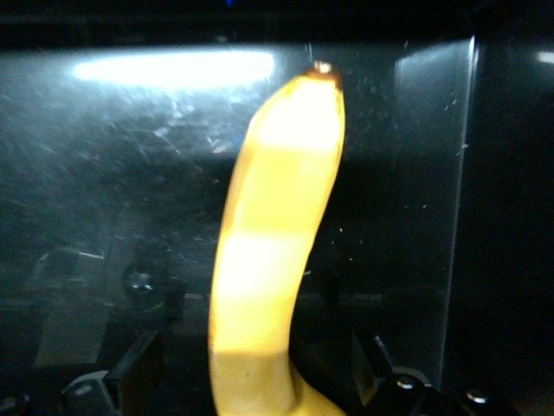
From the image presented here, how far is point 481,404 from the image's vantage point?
0.093 metres

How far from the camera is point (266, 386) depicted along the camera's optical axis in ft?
0.438

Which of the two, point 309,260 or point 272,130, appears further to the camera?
point 309,260

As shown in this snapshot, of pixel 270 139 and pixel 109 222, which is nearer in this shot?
pixel 270 139

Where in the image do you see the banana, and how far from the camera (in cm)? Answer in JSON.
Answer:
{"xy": [277, 261], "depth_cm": 12.3}

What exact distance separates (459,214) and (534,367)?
0.219ft

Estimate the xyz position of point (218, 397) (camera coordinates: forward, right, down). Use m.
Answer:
(0.135, -0.025, 0.075)

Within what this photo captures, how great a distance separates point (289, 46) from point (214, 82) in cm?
3.4

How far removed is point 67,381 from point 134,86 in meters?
0.148

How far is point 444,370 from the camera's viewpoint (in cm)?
18.0

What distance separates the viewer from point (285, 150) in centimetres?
11.6

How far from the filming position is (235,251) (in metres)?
0.121

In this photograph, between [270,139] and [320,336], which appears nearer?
[270,139]

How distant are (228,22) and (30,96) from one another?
0.274ft

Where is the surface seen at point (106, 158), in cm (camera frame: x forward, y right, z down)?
(14.0, -7.3, -2.3)

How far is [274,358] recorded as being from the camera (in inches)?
5.21

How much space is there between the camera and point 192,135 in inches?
5.54

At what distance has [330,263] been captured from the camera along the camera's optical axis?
6.35 inches
